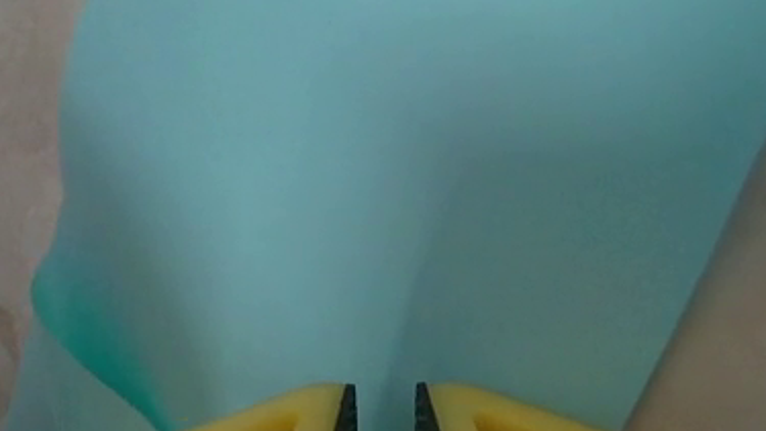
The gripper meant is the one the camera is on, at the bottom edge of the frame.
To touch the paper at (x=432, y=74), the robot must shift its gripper 0.5 cm to the right, 3.7 cm up and 1.7 cm forward.
